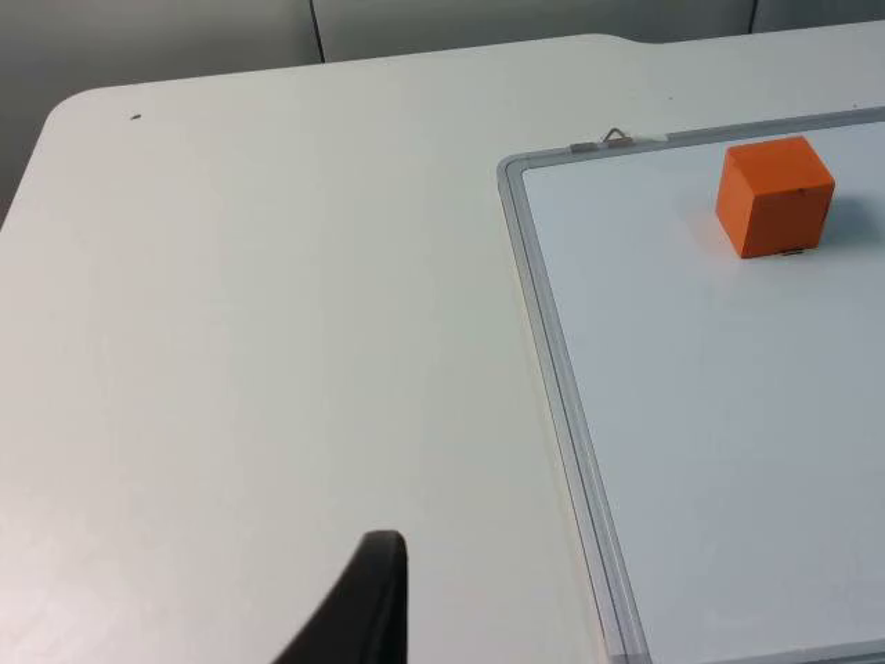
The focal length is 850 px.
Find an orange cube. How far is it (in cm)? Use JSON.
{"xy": [773, 198], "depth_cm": 50.0}
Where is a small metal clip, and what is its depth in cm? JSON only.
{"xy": [616, 139], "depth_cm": 63.6}
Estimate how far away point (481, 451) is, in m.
0.460
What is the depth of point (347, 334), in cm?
52.7
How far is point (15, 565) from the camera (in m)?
0.437
